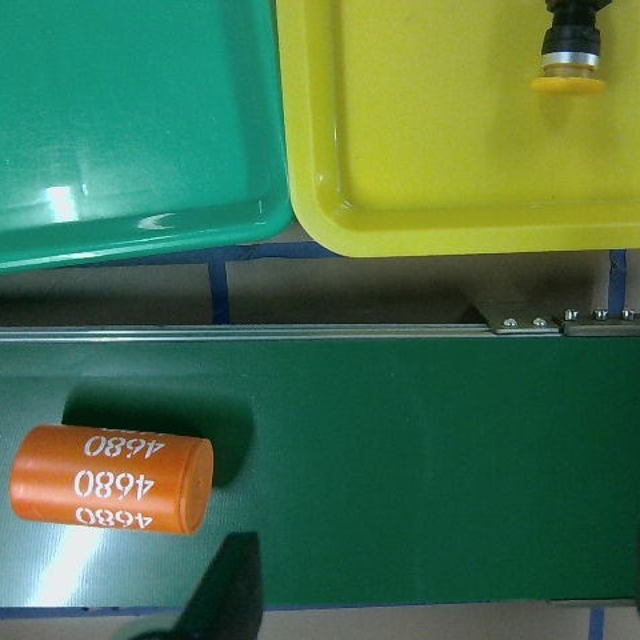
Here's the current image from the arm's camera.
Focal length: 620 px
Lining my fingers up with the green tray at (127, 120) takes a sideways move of 0.16 m left.
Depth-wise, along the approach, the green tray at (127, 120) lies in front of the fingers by 0.20 m.
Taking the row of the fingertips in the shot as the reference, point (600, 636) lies below it.
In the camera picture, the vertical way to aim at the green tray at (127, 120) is up.
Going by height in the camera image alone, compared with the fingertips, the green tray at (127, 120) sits higher.
